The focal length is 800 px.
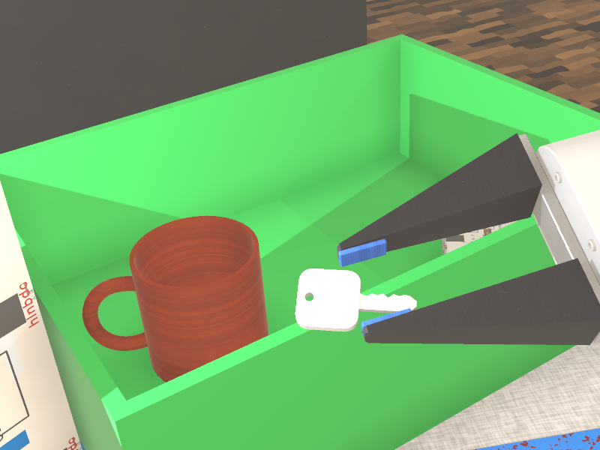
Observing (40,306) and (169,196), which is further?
(169,196)

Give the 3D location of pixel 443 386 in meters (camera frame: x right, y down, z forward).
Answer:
(0.086, 0.097, 0.480)

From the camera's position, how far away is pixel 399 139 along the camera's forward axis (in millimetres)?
782

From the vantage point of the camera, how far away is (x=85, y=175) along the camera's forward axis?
2.018 feet

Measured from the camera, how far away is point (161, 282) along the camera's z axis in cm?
56.1

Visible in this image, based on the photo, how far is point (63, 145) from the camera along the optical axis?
23.41 inches

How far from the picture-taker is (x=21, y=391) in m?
0.434

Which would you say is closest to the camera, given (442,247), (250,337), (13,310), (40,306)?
(13,310)

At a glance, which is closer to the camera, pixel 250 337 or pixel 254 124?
pixel 250 337

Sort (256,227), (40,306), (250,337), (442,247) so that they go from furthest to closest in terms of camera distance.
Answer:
1. (256,227)
2. (442,247)
3. (250,337)
4. (40,306)

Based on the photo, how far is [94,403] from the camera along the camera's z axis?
1.275ft

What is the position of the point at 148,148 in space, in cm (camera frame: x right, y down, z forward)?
(-12.1, -6.0, 63.5)

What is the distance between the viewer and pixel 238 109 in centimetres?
66.6

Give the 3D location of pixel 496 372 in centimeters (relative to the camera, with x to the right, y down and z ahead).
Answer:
(12.4, 9.3, 50.6)

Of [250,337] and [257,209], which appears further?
[257,209]

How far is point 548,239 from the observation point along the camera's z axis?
361 mm

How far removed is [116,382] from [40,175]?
16.8 centimetres

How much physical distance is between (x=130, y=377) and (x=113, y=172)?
0.170 m

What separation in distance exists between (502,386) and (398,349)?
0.375ft

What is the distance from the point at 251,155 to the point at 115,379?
9.38 inches

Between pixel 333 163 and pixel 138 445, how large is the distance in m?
0.429

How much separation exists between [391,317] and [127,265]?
14.53 inches

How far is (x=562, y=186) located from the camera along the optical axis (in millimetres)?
343
